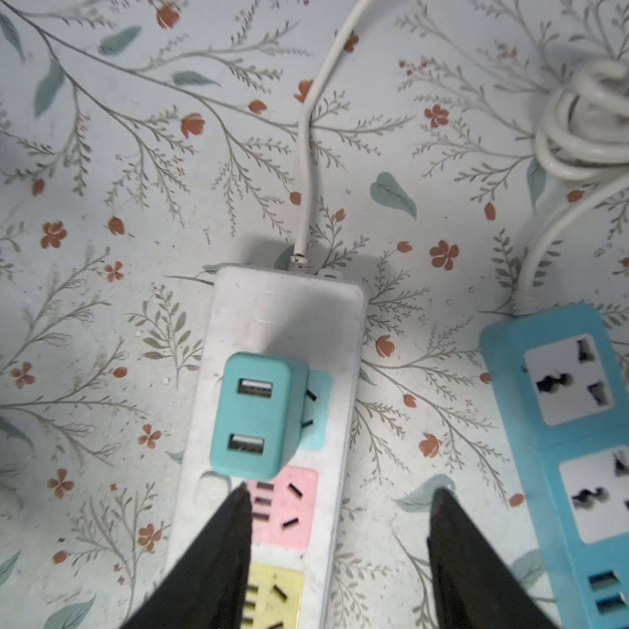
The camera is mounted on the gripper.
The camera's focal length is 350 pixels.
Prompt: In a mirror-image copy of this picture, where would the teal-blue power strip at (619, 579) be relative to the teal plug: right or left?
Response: left

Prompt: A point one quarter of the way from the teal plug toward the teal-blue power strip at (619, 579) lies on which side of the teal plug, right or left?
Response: right

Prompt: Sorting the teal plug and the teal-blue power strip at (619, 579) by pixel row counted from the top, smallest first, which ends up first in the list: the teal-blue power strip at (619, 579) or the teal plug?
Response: the teal plug

